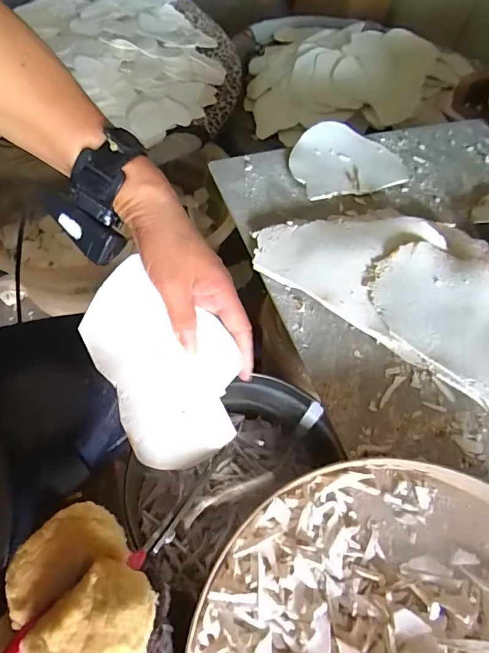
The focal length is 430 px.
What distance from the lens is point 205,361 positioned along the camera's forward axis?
13.05 inches

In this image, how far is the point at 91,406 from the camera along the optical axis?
1.346 ft

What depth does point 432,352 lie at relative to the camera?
0.404m

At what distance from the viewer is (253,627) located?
12.82 inches

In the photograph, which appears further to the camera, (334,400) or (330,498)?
(334,400)

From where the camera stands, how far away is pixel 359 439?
39.9cm

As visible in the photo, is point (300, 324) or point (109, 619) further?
point (300, 324)

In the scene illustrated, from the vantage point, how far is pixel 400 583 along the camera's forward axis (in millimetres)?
339

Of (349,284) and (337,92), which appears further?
(337,92)

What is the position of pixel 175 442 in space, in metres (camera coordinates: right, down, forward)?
(-0.050, 0.083, 0.309)

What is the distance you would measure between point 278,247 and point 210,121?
67.5cm

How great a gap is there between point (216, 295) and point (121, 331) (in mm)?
82

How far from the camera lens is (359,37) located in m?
1.047

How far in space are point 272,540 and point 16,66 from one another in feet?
1.281

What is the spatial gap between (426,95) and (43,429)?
43.22 inches

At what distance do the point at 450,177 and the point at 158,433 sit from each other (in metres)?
0.514

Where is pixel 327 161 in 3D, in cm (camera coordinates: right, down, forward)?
(11.1, -22.1, 56.9)

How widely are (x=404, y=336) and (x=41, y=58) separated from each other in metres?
0.370

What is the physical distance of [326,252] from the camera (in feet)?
1.545

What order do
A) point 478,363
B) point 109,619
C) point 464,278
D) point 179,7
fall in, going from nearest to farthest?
point 109,619, point 478,363, point 464,278, point 179,7

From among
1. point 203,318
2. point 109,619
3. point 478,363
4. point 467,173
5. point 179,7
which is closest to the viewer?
point 109,619

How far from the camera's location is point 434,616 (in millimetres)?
325

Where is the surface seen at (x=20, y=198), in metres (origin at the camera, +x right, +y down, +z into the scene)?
(-0.516, -0.296, 0.938)
